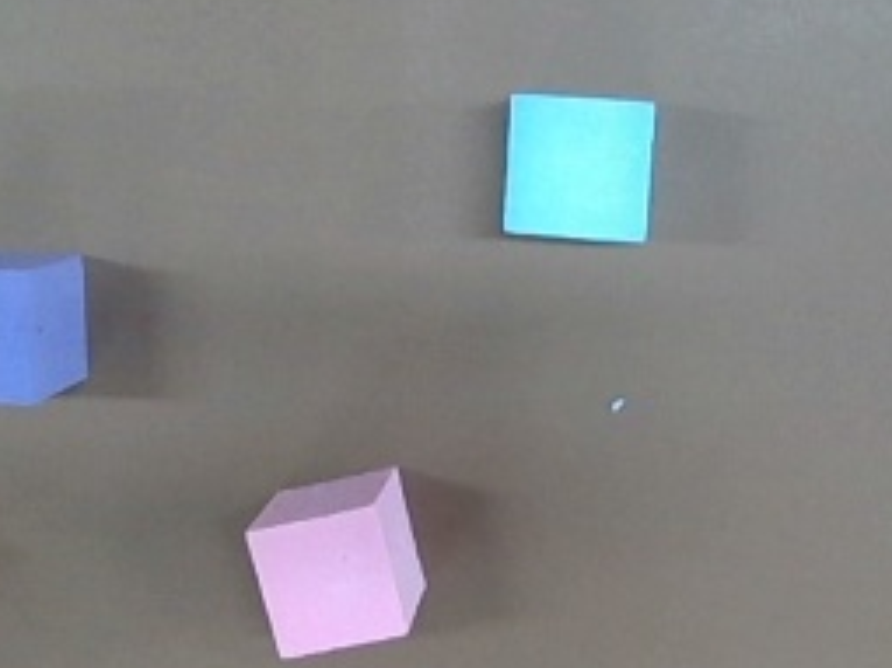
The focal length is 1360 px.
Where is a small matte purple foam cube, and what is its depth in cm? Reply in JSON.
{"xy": [337, 554], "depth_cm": 58.9}
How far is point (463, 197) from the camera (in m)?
0.628
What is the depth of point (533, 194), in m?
0.568
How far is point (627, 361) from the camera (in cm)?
63.9
